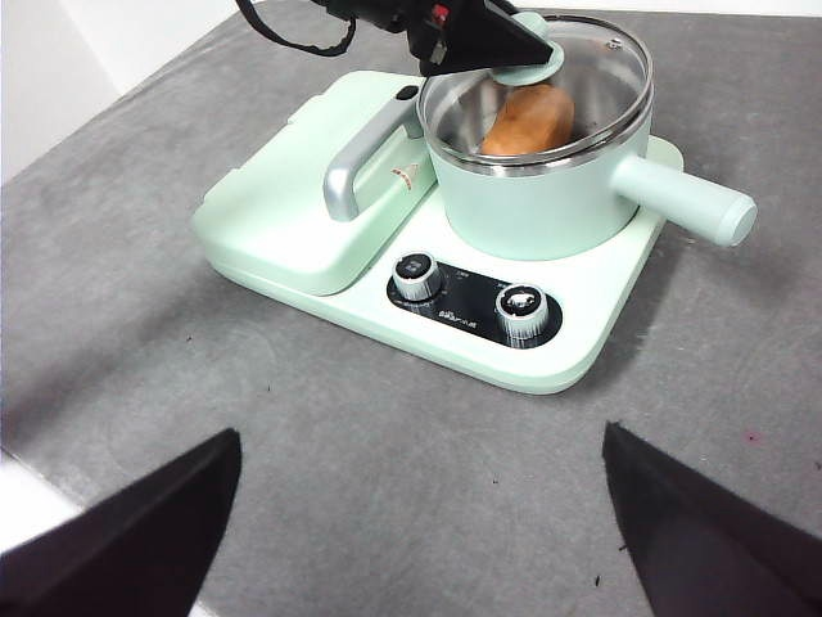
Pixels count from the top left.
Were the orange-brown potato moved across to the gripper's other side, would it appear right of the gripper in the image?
no
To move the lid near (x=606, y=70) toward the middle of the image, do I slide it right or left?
left
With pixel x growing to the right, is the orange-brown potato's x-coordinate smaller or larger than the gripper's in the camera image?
larger
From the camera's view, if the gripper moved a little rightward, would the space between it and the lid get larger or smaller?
smaller
